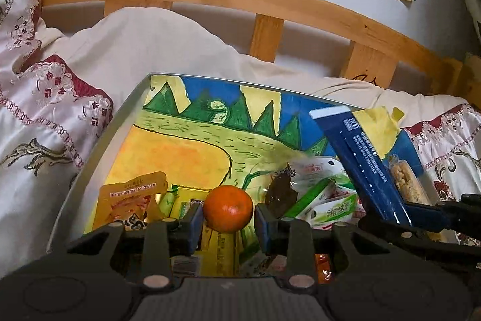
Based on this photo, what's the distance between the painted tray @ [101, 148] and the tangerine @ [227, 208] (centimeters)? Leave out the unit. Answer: 13.4
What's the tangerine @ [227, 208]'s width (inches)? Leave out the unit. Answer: 1.2
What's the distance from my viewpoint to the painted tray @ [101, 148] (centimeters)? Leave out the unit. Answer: 20.3
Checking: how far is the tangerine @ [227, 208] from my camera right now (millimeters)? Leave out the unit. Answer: 146
